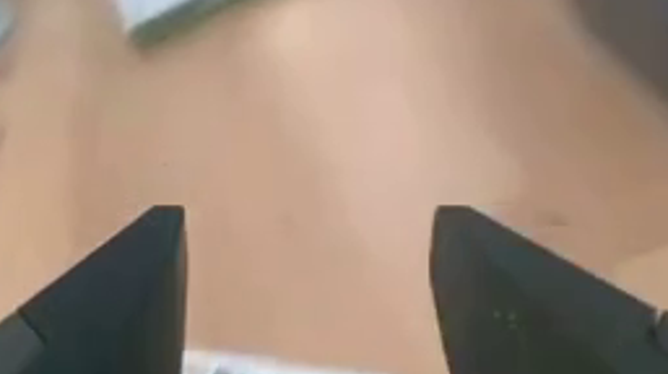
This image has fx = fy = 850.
Question: is the spot at (536, 125) further away than 7.4in from cam
Answer: Yes

Question: The spot at (513, 42) is how far from the spot at (565, 263)?
Answer: 12.1in

Question: Report the point-to-point distance between the spot at (471, 63) and the spot at (287, 318).
Answer: 5.9in

Question: What's the 3D distance the spot at (575, 84) to the spot at (536, 125)?
Answer: 1.1in

Question: So how far away from us is the spot at (287, 318) in this picture?
Answer: 11.9in

